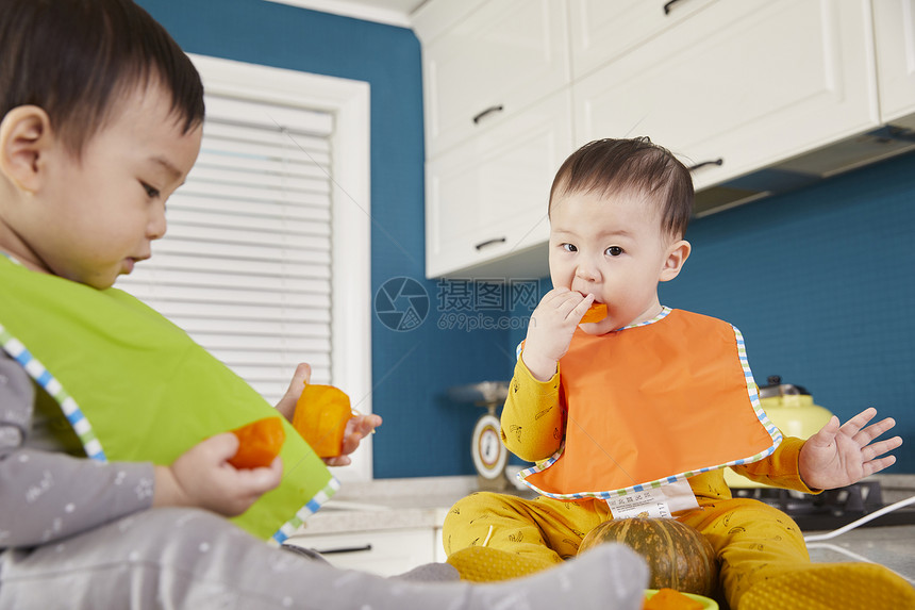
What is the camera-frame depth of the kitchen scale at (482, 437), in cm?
261.7
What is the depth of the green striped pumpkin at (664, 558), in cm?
69.0
